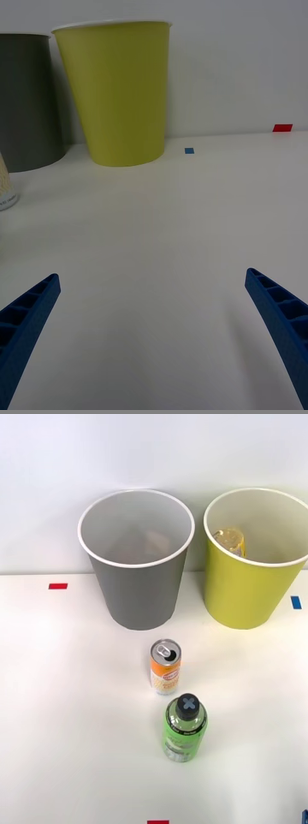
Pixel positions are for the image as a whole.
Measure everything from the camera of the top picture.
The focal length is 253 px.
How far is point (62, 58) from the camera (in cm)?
42.0
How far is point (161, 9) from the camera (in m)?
0.494
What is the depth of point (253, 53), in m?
0.535
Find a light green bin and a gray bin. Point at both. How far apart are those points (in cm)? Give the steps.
Light green bin: at (119, 90), depth ≈ 41.0 cm
Gray bin: at (25, 103), depth ≈ 45.1 cm
Difference across the image ≈ 17.5 cm
Depth difference = 45.1 - 41.0 = 4.1 cm
Total distance = √(difference across the image² + depth difference²) = √(17.5² + 4.1²) = 18.0 cm
